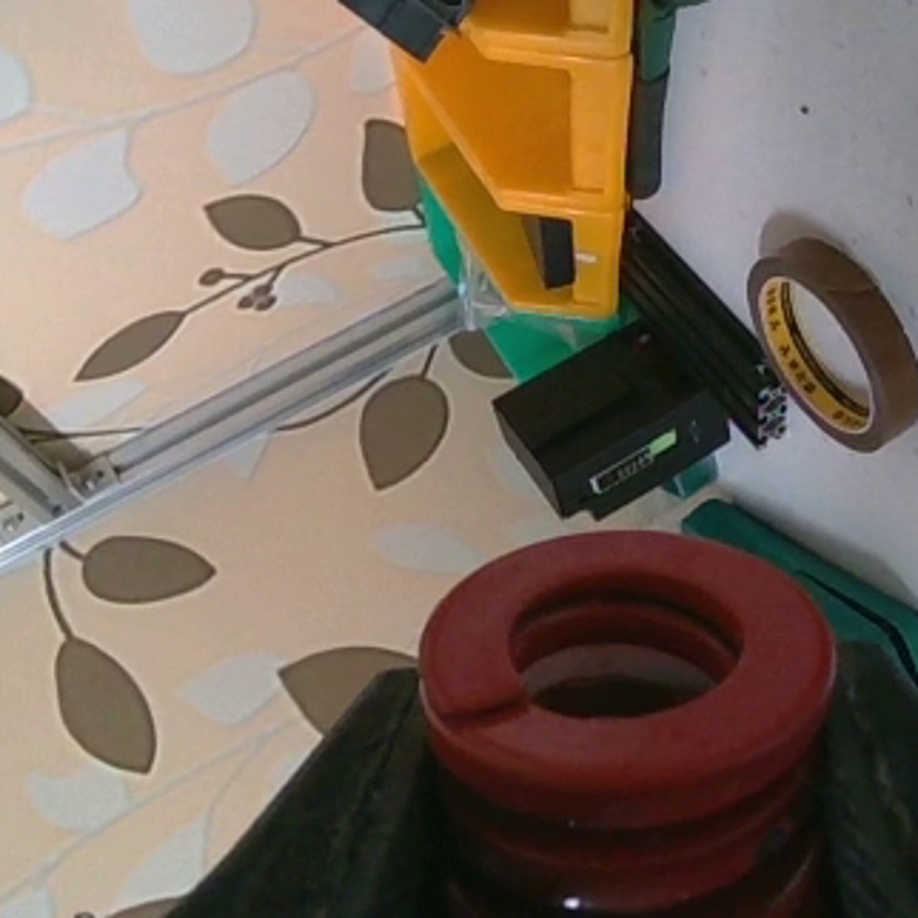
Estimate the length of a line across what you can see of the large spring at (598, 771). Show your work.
Actual size: about 2.7 cm
Edge pixels: (443, 771), (816, 771)
Size in pixels = 816 - 443 = 373 px
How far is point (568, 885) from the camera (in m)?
0.07
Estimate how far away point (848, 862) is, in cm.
7.1
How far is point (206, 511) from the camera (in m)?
0.84
